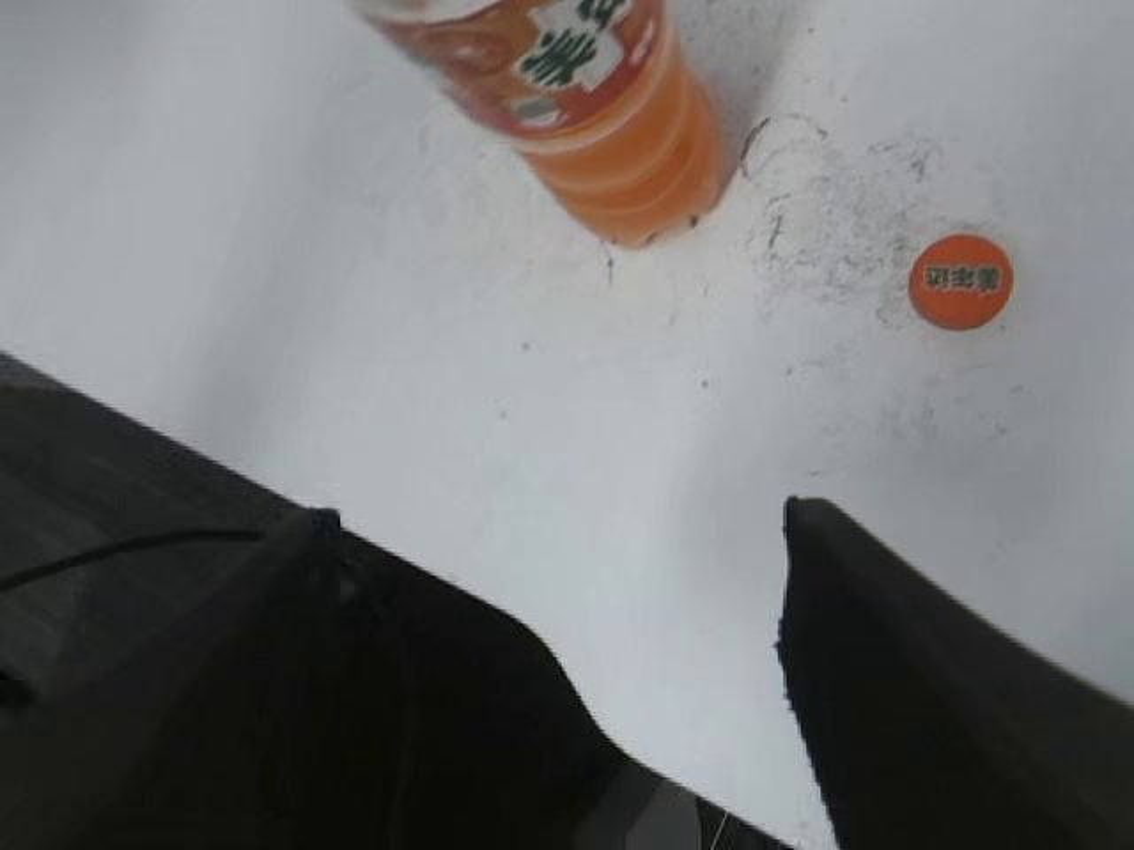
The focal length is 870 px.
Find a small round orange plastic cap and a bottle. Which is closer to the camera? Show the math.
Small round orange plastic cap: at (963, 278), depth: about 26.4 cm
Bottle: at (589, 87), depth: about 18.7 cm
Comparison: 18.7 < 26.4
Closer to the camera: bottle
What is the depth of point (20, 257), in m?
0.402
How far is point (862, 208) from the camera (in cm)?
28.7
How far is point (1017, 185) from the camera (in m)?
0.272
